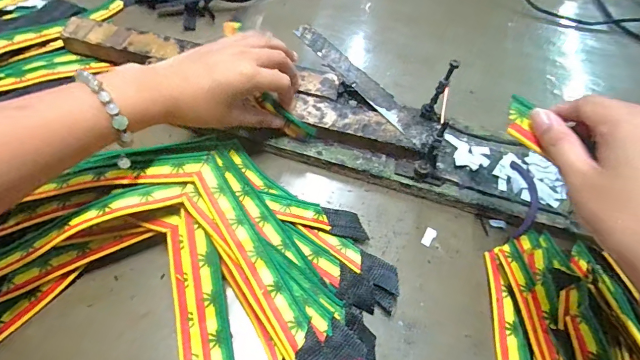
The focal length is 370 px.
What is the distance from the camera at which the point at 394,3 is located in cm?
57.7

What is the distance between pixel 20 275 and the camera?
0.32m

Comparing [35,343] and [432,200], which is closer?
[35,343]

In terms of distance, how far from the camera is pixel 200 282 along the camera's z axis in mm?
306

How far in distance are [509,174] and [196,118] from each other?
12.57 inches

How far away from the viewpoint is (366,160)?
1.287ft

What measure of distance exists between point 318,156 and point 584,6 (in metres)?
0.59

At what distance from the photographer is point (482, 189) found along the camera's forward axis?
382 millimetres

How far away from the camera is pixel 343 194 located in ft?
1.28

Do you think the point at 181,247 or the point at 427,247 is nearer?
the point at 181,247

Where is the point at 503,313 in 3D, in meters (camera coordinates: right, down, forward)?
(0.163, 0.118, 0.329)

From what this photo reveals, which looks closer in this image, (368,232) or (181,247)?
(181,247)

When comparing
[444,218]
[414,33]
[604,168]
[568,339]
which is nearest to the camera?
[604,168]

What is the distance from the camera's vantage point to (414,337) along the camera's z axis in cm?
32.1

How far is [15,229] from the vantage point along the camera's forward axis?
1.028ft

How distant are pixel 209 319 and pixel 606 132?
0.990 feet

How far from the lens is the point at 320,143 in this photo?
40.1 centimetres

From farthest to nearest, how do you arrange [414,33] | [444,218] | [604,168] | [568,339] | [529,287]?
1. [414,33]
2. [444,218]
3. [529,287]
4. [568,339]
5. [604,168]

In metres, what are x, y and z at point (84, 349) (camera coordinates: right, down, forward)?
(-0.190, 0.137, 0.300)

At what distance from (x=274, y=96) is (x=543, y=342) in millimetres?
319

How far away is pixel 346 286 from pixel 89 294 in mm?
221

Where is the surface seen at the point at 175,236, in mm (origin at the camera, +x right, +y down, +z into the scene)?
(-124, 48, 317)

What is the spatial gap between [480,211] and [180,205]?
290 millimetres
